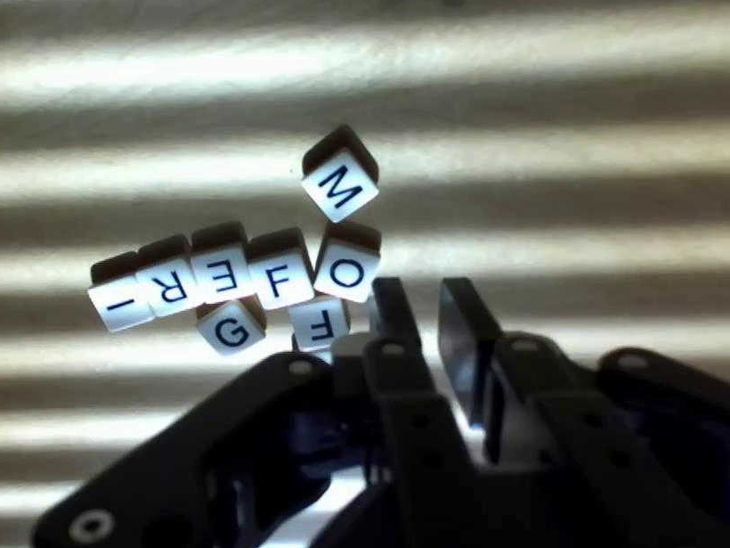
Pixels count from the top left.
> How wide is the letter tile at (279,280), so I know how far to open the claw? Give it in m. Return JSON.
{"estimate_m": 0.020}
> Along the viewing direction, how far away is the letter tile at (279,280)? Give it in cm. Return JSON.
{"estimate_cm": 22.0}
